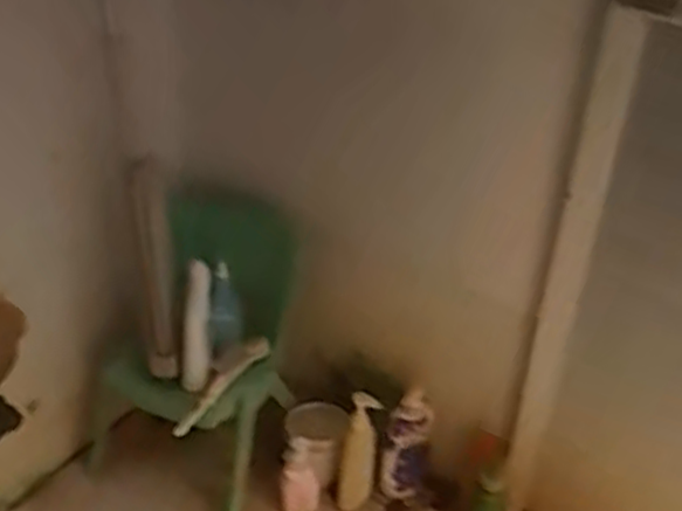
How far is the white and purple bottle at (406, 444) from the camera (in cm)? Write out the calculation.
Edges: (414, 387), (399, 501)
Real span ≈ 21.3 cm
Apparent span = √((414 − 399)² + (501 − 387)²) = 115 px
Focal length ≈ 890 px
Depth = focal length × real span ÷ apparent span = 890 × 21.3 ÷ 115 = 164.8 cm
